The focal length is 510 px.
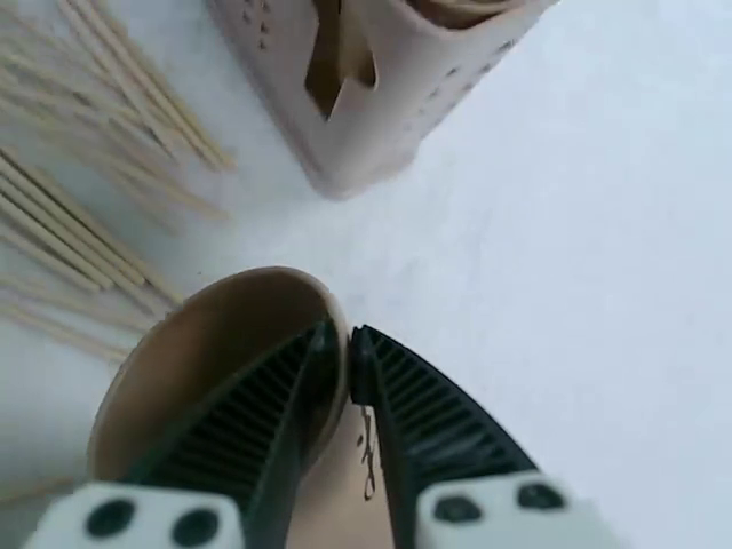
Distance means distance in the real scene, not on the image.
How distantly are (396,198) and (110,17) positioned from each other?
18.2cm

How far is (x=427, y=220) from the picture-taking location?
0.313 meters

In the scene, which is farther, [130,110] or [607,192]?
[607,192]

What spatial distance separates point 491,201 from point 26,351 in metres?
0.266

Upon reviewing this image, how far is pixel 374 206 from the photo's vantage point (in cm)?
30.6

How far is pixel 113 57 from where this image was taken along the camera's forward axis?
0.275 m

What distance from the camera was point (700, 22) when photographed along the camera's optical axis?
397 millimetres

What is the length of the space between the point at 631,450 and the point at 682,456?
0.128 ft

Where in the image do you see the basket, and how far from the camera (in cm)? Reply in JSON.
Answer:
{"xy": [389, 127], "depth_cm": 21.9}

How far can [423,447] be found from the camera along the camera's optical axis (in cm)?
9.1

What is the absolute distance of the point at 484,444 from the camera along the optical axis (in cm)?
9.1

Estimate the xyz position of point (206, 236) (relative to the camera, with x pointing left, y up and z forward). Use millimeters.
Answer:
(91, 21, 277)

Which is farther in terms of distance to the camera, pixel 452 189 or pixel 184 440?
pixel 452 189

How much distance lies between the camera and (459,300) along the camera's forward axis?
0.311 m

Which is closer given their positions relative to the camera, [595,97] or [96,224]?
[96,224]

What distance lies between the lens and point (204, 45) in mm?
291

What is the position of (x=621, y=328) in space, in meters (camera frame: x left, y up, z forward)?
(-0.161, -0.035, 0.338)
